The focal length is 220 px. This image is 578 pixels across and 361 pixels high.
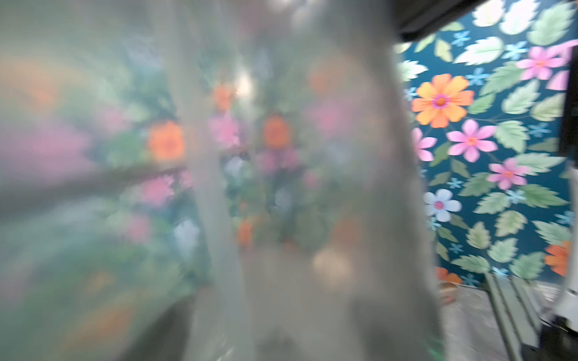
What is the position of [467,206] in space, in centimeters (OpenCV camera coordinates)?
(41.9, 5.7, 52.6)

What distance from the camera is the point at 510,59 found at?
43.1 centimetres

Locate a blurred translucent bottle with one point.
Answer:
[282,185]

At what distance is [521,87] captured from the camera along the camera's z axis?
17.05 inches

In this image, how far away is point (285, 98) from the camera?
0.433ft

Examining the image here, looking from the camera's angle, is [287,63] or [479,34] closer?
[287,63]

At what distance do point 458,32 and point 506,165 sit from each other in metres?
0.28

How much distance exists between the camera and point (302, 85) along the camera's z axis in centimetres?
13.0

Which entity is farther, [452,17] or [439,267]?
[439,267]

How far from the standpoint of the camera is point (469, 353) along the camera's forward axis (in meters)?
0.41

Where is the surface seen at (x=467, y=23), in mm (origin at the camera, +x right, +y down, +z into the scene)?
(356, -294, 443)

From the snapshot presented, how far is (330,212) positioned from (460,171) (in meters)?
0.53

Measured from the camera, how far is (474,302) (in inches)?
19.90

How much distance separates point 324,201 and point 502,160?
550 millimetres

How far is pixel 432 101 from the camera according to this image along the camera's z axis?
19.75 inches

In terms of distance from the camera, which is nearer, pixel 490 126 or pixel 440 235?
pixel 490 126

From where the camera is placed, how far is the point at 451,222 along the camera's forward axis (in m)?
0.55

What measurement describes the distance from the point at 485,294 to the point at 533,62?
464 millimetres
